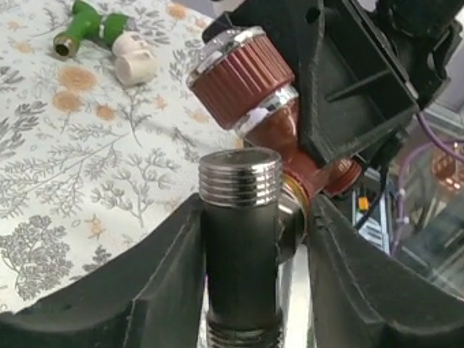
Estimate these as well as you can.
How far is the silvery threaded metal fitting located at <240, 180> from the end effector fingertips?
About 30 mm.
